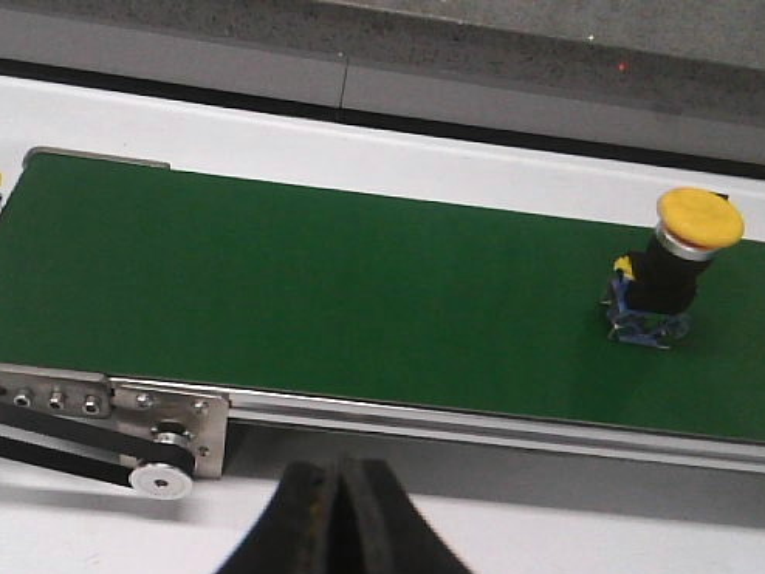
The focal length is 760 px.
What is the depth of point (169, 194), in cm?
41.2
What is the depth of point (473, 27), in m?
0.536
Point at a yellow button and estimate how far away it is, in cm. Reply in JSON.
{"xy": [700, 217], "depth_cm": 34.1}
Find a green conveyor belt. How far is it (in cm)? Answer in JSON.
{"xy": [120, 269], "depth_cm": 37.1}
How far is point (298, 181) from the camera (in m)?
0.548
